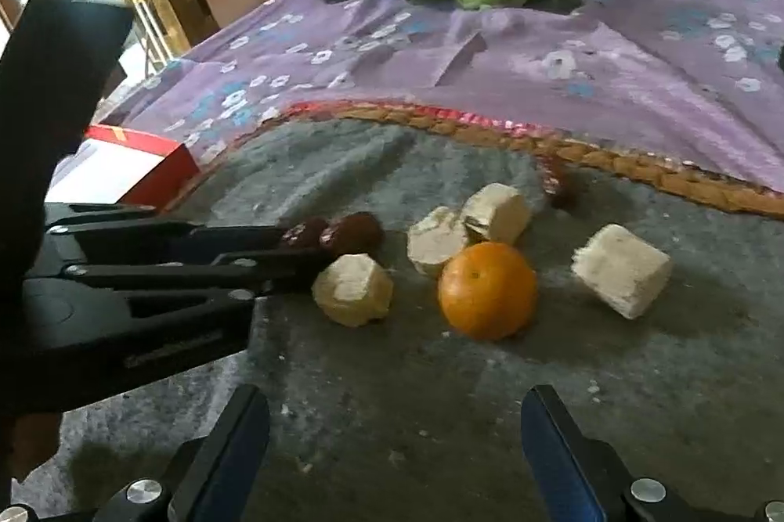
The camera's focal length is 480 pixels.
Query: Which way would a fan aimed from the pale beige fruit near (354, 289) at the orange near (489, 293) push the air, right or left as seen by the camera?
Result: right
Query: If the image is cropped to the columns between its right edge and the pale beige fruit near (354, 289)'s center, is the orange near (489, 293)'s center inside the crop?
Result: yes
